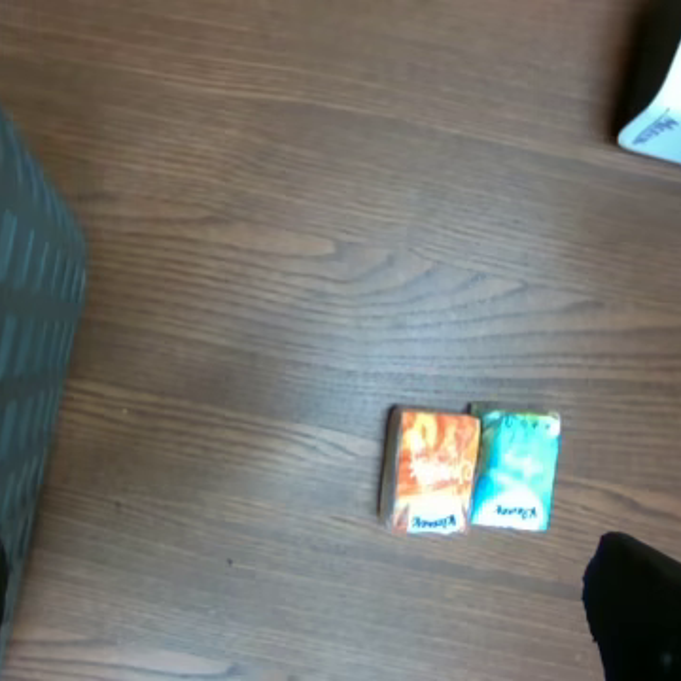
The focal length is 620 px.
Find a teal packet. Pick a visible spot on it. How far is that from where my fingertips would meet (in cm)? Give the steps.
Where the fingertips would meet: pixel (282, 560), depth ~ 9.5 cm
Teal packet: pixel (519, 451), depth ~ 37.6 cm
Forward = object depth - fingertip depth = 37.6 - 9.5 = 28.1 cm
Right of the fingertips ~ 14.3 cm
Down from the fingertips ~ 3.3 cm
Distance = sqrt(forward**2 + right**2 + down**2) = sqrt(28.1**2 + 14.3**2 + 3.3**2) = 31.7 cm
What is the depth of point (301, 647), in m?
0.402
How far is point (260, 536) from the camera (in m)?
0.402
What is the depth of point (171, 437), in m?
0.401
